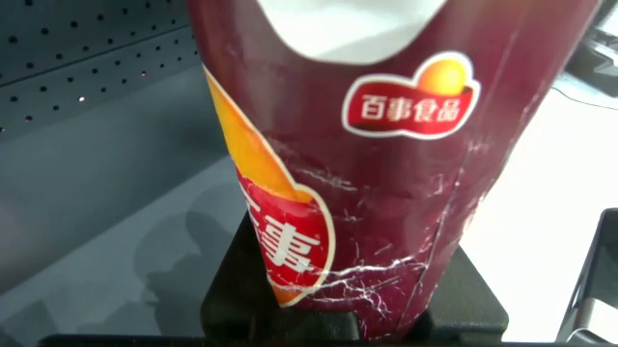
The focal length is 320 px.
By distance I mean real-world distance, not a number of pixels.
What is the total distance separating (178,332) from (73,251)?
0.107 m

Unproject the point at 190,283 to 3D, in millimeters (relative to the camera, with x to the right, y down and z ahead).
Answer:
(-92, 83, 247)

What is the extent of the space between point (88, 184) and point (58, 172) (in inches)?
1.18

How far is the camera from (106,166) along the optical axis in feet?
0.978

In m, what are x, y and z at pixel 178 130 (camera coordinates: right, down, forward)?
(-0.143, -0.052, 0.346)

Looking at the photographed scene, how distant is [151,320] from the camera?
22.5cm

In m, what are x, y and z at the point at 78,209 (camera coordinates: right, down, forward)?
(-0.195, 0.027, 0.266)

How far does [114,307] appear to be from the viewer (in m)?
0.225

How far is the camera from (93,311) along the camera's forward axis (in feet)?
0.724

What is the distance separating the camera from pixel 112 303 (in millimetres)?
227

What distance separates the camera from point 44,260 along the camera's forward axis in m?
0.235

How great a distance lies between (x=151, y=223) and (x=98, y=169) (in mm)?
80

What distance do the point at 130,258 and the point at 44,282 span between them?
0.056 metres

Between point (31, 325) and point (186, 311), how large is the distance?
97mm

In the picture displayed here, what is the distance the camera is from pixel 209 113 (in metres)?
0.375

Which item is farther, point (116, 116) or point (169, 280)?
point (116, 116)

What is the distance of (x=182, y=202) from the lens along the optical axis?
29.1cm

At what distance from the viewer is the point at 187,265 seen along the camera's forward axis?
256 mm

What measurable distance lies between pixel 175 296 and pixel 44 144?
201 mm

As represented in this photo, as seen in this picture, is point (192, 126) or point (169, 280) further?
point (192, 126)

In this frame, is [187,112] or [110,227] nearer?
[110,227]
